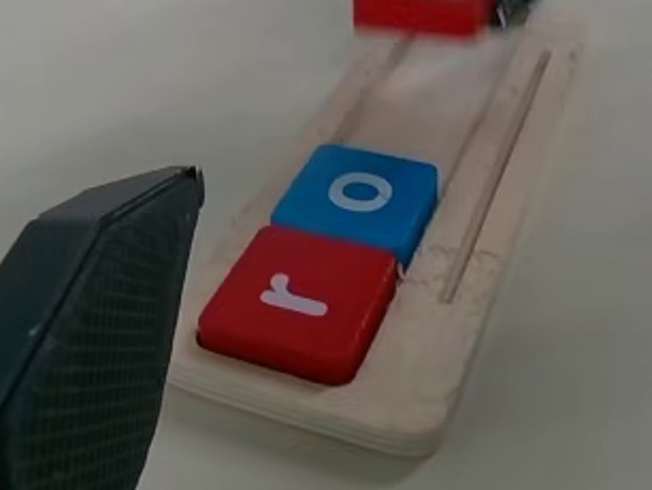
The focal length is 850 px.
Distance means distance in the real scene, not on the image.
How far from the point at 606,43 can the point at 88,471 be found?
0.824 feet

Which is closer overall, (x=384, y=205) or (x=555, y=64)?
(x=384, y=205)

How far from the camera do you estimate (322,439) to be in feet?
0.569

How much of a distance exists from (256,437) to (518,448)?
5.2 cm

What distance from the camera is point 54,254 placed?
74mm

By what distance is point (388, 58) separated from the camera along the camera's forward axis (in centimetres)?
27.2

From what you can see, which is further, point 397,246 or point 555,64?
point 555,64

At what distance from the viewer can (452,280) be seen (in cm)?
18.4

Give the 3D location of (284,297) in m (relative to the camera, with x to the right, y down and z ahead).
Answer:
(-0.008, 0.010, 0.170)

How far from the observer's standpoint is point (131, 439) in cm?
8.7

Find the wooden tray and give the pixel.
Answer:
[480, 158]

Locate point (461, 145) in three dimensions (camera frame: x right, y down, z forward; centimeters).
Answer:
(3.6, -2.6, 21.9)

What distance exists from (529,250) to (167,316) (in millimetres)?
133

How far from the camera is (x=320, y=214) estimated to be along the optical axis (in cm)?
18.8

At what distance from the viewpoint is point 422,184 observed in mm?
192

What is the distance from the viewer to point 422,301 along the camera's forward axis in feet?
0.586

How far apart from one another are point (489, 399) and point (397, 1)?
0.105 metres
